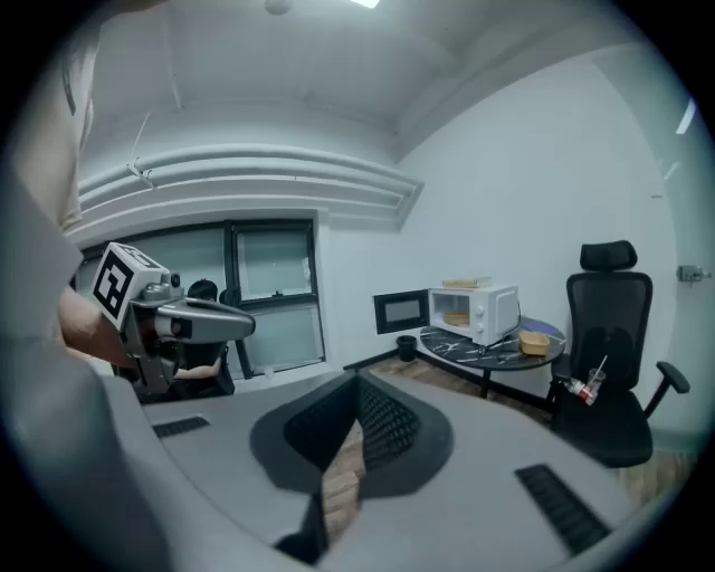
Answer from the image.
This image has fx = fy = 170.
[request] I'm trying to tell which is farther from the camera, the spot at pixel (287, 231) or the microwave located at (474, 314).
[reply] The spot at pixel (287, 231).
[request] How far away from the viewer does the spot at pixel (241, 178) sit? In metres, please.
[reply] 1.129 m.
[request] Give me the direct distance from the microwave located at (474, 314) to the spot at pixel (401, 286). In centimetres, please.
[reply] 139.4 cm.
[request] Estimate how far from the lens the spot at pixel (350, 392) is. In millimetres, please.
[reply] 98 mm.
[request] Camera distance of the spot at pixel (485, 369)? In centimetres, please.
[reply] 49.3 cm.
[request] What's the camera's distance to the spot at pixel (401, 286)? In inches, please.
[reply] 80.4 in.
